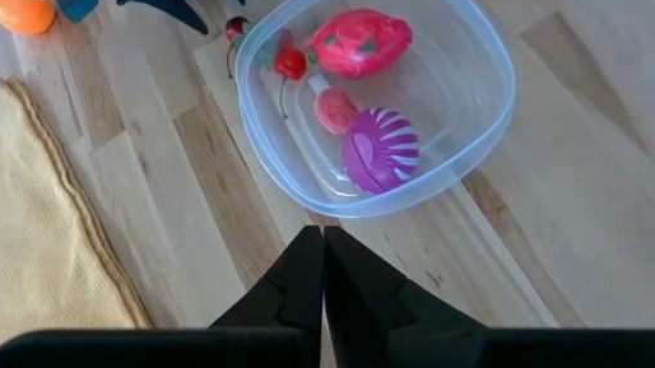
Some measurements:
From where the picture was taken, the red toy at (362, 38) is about 0.27 m away.
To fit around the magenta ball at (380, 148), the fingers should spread 0.05 m.
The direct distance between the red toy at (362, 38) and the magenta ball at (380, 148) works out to 0.08 m.
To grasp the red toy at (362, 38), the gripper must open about 0.06 m.
